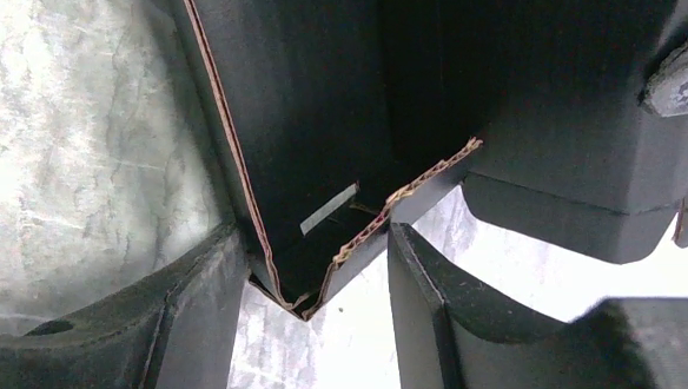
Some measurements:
Along the viewing direction, how far away is pixel <377, 180>? Round it. Answer in a sentence.
The camera depth at pixel <377, 180> is 18 centimeters.
Which one's further back, pixel <147, 378> or pixel <60, 221>? Answer in a sentence.
Looking at pixel <147, 378> and pixel <60, 221>, the one further back is pixel <60, 221>.
I need to know which is nearer the camera, pixel <352, 285> or pixel <140, 229>. Answer in a sentence.
Looking at pixel <352, 285> and pixel <140, 229>, what sits nearer the lens is pixel <140, 229>.
Judging from the image, how far is pixel <538, 124> from pixel <377, 180>? Round it. Answer in a sentence.
The vector from pixel <538, 124> to pixel <377, 180> has a length of 6 centimeters.
distance camera pixel <331, 388>
Round it. Answer in a sentence.
Relative to the camera, pixel <331, 388> sits at a depth of 21 centimeters.
what depth is pixel <538, 124> at
Round it. Answer in a sentence.
Pixel <538, 124> is at a depth of 15 centimeters.
